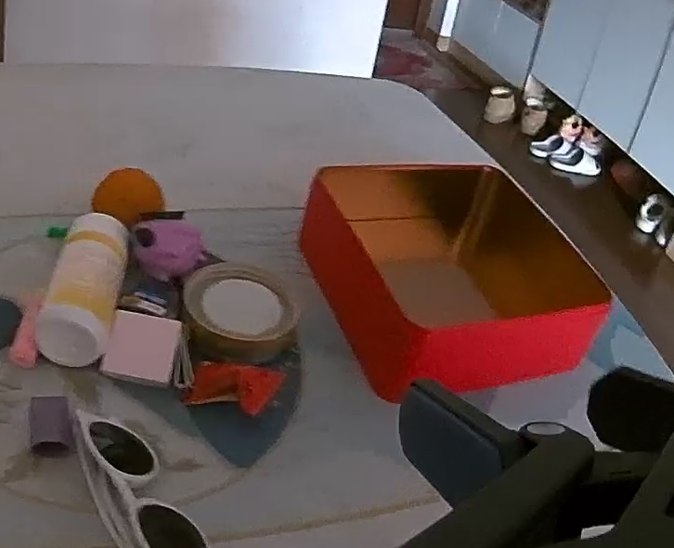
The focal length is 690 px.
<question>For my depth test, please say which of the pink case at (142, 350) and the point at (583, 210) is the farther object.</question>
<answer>The point at (583, 210) sits farther back.</answer>
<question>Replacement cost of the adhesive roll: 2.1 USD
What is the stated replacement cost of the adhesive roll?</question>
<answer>The stated replacement cost is 2.1 USD.</answer>
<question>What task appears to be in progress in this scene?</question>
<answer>Possibly sorting small items into a box</answer>
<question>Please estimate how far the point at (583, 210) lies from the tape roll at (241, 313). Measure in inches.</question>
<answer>It's about 84.4 inches.</answer>
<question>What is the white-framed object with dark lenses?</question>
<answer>It is a pair of sunglasses.</answer>
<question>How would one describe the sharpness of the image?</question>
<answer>The image is somewhat soft and grainy, with limited fine detail.</answer>
